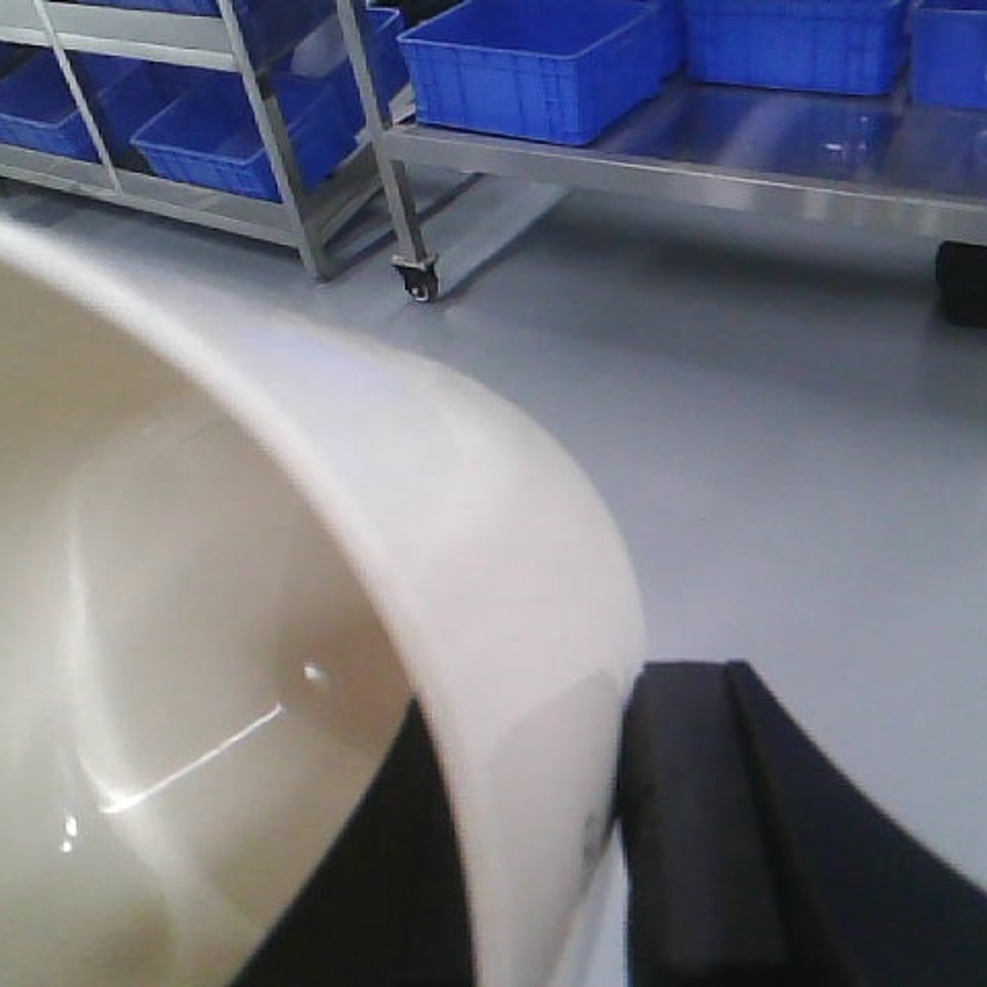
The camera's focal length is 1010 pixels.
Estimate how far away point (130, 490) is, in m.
0.172
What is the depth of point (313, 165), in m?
2.303
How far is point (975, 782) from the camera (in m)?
1.220
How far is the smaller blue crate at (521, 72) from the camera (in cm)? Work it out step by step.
Actual size ≈ 46.9 cm
Opposite edges: (412, 72), (659, 72)
Size in pixels = 659 - 412 = 247 px
Depth = focal length · actual size / size in pixels = 1010 · 46.9 / 247 = 191.8 cm
